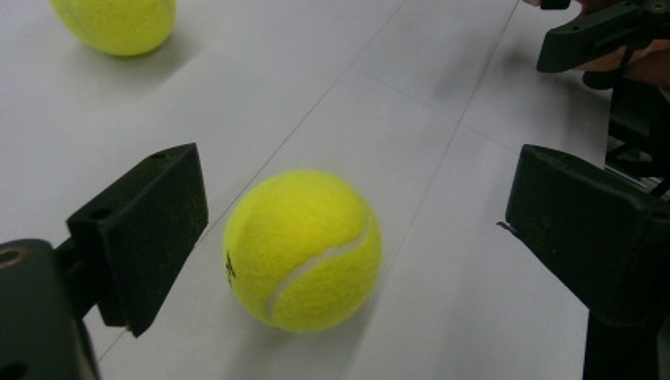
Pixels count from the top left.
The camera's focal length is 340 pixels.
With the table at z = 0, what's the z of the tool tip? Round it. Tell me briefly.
The tips are 3 in up.
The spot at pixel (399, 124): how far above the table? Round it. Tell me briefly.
Its height is 0 in.
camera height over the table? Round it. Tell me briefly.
The camera is at 7 in.
